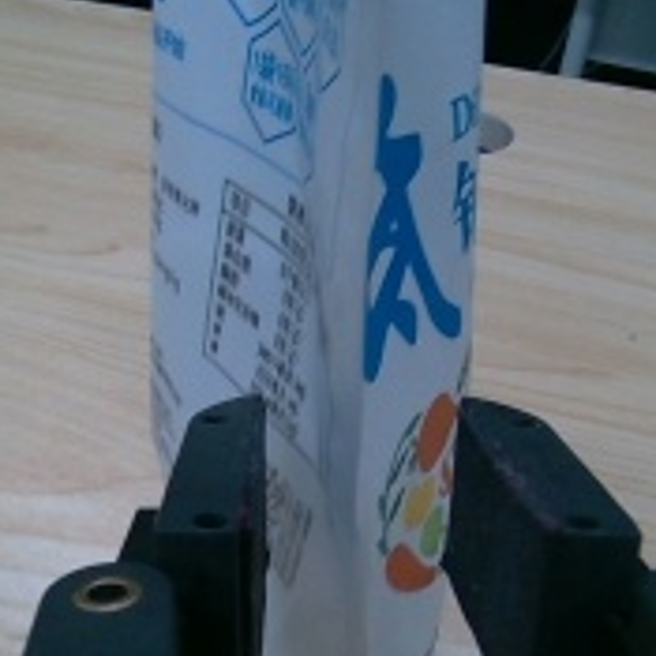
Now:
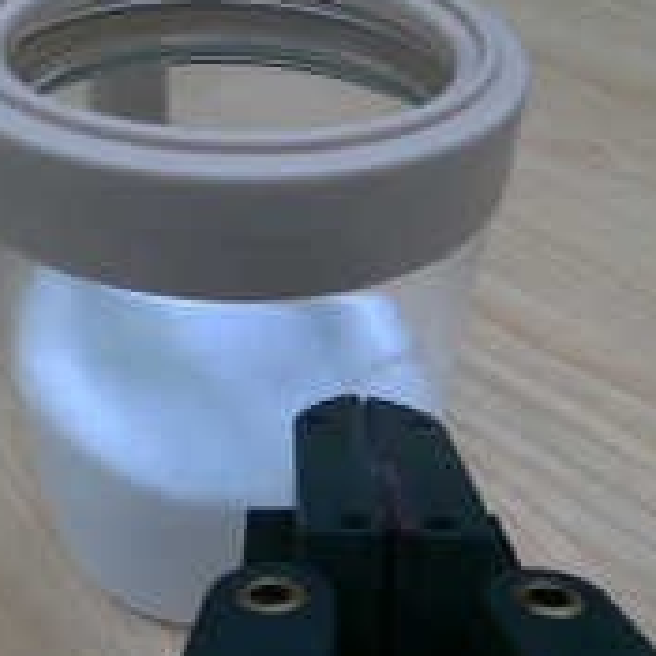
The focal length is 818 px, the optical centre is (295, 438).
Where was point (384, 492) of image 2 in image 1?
on the gripper
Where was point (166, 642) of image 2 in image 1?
out of view
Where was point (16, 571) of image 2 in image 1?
out of view
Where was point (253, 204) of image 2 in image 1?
out of view
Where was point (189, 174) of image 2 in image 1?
out of view
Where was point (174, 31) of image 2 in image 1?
out of view
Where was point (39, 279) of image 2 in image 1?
out of view
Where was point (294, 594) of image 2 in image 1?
on the gripper
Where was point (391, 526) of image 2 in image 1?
on the gripper
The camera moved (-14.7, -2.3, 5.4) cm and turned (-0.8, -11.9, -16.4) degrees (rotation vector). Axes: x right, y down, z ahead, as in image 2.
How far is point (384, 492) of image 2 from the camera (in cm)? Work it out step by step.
Same point in image 1: it moves with the camera, so can't triangulate
Depth by eye ≈ 8.7 cm
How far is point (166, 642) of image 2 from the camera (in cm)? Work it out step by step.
Same point in image 1: out of view, so can't triangulate
Depth by eye ≈ 14.6 cm
